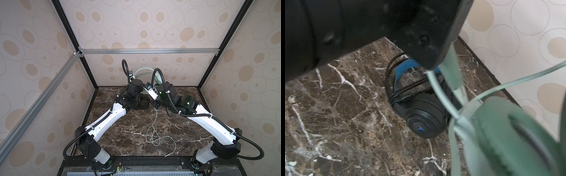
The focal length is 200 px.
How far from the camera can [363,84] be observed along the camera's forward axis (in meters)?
0.503

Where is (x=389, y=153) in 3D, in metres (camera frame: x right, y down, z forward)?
(-0.076, 0.133, 0.462)

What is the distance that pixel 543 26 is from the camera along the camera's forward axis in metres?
0.473

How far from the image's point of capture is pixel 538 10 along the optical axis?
463 mm

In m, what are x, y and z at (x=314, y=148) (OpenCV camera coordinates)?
(-0.215, 0.108, 0.426)

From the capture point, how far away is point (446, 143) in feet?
1.670

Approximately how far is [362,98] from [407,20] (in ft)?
1.337

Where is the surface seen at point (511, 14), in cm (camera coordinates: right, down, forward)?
(24.9, -19.5, 52.1)

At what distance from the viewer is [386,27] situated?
0.099m

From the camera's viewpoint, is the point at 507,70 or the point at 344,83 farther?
the point at 507,70

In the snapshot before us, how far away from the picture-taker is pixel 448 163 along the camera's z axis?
0.491 meters

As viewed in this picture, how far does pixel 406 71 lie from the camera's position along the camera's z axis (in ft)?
1.801

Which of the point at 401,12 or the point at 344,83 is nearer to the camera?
the point at 401,12

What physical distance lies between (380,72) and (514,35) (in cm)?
39.7

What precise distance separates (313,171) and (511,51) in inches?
22.30

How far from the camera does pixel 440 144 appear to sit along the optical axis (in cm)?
50.3

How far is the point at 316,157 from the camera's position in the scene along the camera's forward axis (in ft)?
1.382

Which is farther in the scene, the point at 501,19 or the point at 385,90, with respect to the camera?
the point at 501,19

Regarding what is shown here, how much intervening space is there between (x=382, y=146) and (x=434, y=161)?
0.124 meters

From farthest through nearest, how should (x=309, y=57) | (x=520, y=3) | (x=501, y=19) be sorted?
1. (x=501, y=19)
2. (x=520, y=3)
3. (x=309, y=57)

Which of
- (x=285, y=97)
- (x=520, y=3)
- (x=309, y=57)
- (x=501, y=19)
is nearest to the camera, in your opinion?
(x=309, y=57)

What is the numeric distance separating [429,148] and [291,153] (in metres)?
0.276

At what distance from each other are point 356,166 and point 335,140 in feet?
0.214
